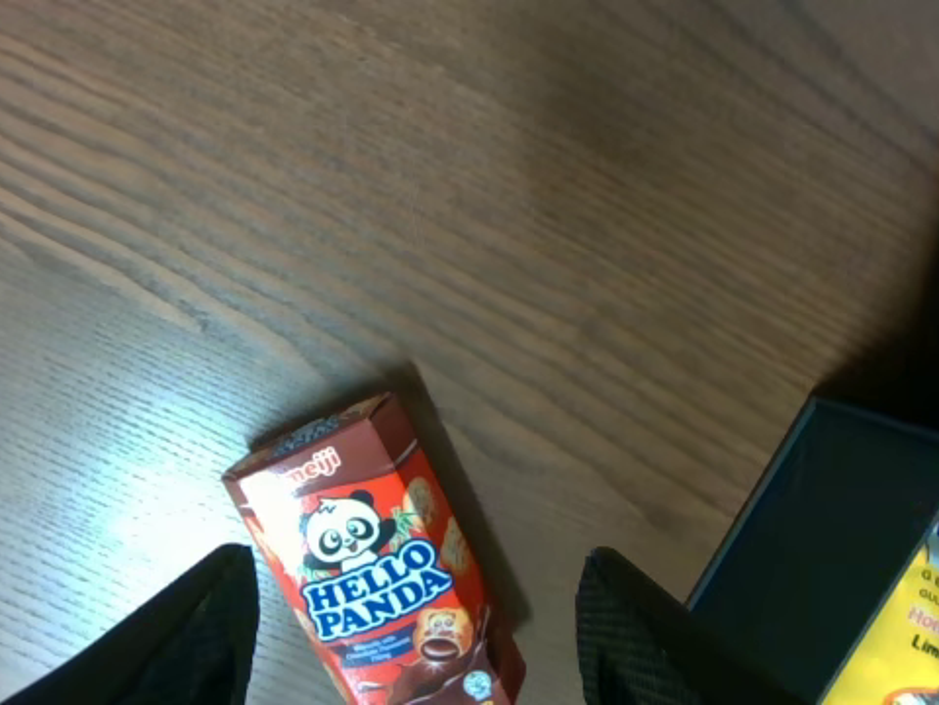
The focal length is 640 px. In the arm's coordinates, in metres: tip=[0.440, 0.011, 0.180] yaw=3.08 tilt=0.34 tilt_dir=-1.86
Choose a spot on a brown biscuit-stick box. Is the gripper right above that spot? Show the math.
Brown biscuit-stick box: at (345, 512)
Going straight down, the gripper lands at: (377, 375)
Gap right in the image: about -0.013 m
Gap up in the image: about -0.047 m
Image right, in the arm's axes = (cos(yaw), sin(yaw)) = (cos(3.08), sin(3.08)) = (-0.998, 0.062)
Image up, in the arm's axes = (-sin(yaw), cos(yaw)) = (-0.062, -0.998)
Move = gap right * image right + gap up * image up = -0.013 * (-0.998, 0.062) + (-0.047) * (-0.062, -0.998) = (0.016, 0.046) m
Target = tip + move = (0.440, 0.011) + (0.016, 0.046) = (0.456, 0.057) m
Length of the move = sqrt(0.016^2 + 0.046^2) = 0.049 m
Lined up (within 0.02 m)? 0.049 >= 0.02, so no
